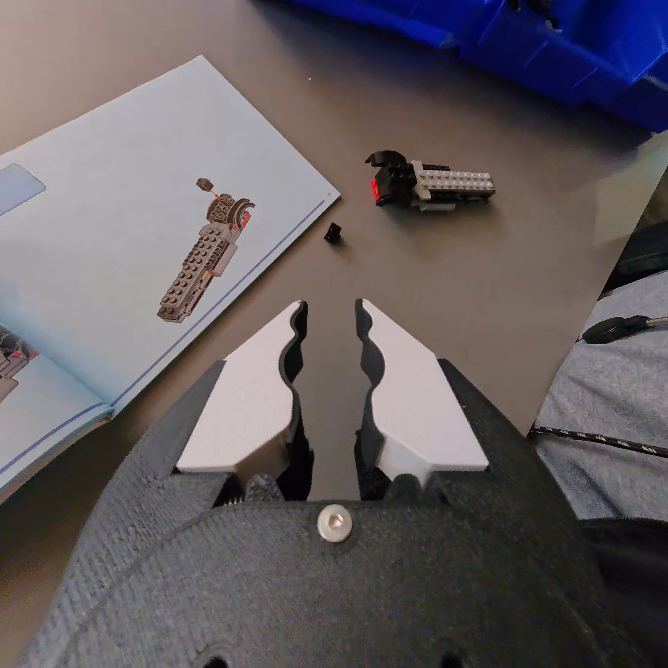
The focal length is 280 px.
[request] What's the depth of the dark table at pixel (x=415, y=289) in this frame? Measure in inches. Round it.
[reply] 9 inches
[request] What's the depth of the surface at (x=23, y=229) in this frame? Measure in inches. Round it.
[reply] 5 inches
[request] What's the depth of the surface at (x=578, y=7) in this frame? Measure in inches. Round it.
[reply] 14 inches
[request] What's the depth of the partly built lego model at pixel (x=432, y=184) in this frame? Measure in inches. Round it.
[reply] 9 inches
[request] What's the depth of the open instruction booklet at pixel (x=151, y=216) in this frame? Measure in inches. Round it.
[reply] 6 inches
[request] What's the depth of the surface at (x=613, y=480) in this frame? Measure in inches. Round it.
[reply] 7 inches
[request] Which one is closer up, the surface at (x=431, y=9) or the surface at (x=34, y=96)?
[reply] the surface at (x=34, y=96)
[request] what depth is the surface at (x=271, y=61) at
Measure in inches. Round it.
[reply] 8 inches
